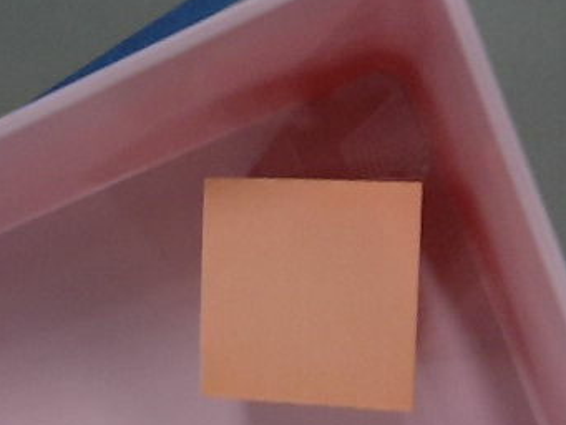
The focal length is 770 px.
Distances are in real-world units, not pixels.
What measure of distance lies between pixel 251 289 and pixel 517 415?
0.395ft

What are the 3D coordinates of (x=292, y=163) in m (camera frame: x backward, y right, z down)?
(-0.296, 0.004, -0.019)

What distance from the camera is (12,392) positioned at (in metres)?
0.320

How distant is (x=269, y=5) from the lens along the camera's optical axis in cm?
18.5

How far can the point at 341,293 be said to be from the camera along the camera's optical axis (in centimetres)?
23.7

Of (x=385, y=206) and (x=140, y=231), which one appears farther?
(x=140, y=231)

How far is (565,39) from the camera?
11.15 inches

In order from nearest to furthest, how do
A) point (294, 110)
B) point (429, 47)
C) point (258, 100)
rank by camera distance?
point (429, 47) < point (258, 100) < point (294, 110)

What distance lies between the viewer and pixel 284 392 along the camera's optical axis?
24.1cm

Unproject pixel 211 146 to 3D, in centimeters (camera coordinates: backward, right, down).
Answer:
(-29.9, -2.8, -2.6)

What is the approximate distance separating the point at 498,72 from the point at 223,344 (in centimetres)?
14.3

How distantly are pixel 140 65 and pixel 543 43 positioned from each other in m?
0.164

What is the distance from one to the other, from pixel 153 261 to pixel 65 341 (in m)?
0.052

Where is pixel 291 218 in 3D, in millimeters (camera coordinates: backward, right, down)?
(-238, 3, 2)

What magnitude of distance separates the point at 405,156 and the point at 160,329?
0.119 m

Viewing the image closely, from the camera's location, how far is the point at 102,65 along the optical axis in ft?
1.007

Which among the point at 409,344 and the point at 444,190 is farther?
the point at 444,190

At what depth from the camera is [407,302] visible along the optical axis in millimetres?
233

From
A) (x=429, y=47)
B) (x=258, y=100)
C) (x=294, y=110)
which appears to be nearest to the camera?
(x=429, y=47)

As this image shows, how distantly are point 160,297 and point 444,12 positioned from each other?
170mm

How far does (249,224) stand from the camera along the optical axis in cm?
24.0

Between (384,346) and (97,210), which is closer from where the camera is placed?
(384,346)

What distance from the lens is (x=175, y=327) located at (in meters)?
0.307
